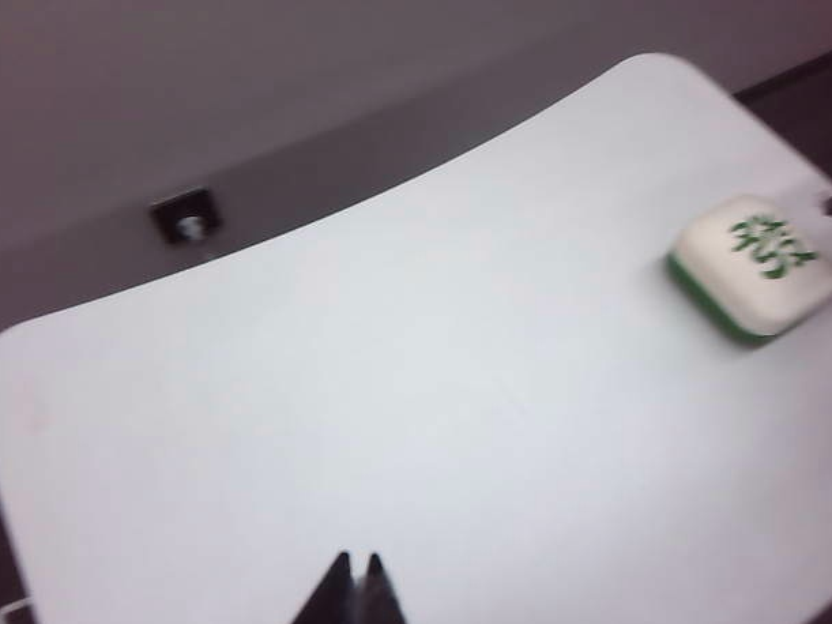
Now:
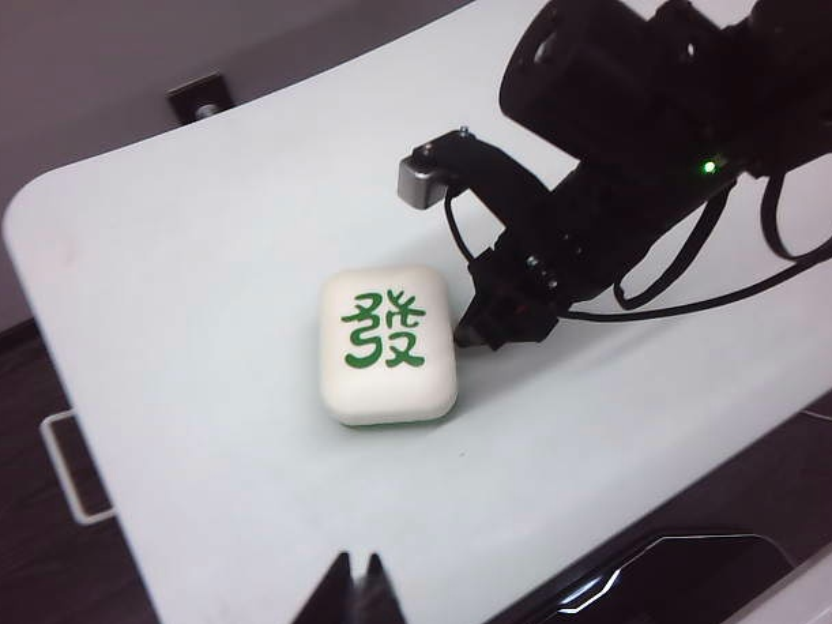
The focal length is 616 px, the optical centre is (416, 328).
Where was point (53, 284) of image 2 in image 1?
[17, 455]
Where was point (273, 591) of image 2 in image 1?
out of view
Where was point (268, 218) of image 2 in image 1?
[255, 380]
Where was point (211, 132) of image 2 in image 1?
[197, 284]
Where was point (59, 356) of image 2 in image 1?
[18, 541]
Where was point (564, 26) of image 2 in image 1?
moved
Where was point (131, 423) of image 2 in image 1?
out of view
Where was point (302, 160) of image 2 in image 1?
[292, 315]
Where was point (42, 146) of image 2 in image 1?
[16, 261]
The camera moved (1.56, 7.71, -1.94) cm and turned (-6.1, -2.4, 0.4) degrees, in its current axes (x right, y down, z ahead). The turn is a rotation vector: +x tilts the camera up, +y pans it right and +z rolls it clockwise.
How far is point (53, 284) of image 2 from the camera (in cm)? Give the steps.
In image 1: (17, 455)
Lens distortion: small
Without the rotation = (17, 455) rotated by (6.1, 2.4, -0.4) degrees = (59, 388)
Shift in y = 388 - 284 = 104 px
Pixels from centre = 388 - 328 = 60 px
Depth = (focal length * move down - pixels from centre * move ahead) / shift = (616 * 7.71 - 60 * (-1.94)) / 104 = (4749.36 - (-116.4)) / 104 = 4865.76 / 104 = 46.8 cm
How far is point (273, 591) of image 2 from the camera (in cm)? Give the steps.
In image 1: out of view, so can't triangulate
Depth ≈ 38.6 cm
